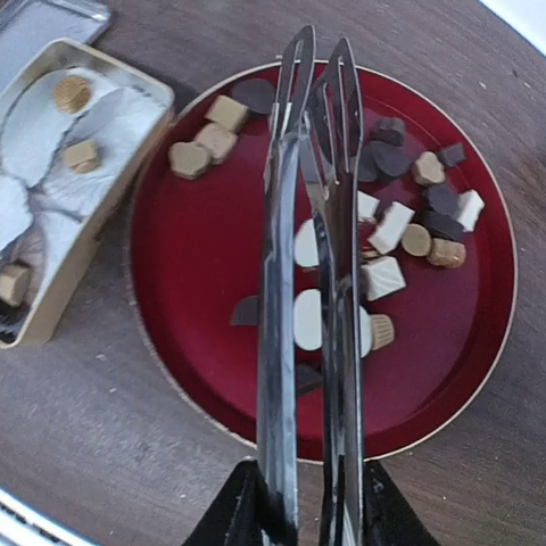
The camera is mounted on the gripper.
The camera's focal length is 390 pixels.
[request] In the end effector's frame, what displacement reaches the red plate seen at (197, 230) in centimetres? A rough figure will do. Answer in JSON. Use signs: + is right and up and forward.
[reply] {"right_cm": -7, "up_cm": 1, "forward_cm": 18}
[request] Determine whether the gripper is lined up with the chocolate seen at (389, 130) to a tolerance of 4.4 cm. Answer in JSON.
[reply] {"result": false}
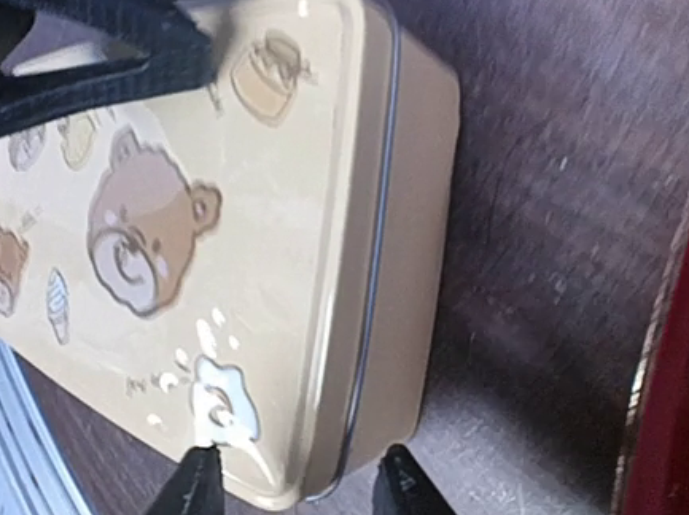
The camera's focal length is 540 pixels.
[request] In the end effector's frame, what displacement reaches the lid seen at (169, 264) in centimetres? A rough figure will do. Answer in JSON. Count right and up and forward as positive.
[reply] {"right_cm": -3, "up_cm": 2, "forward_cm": 5}
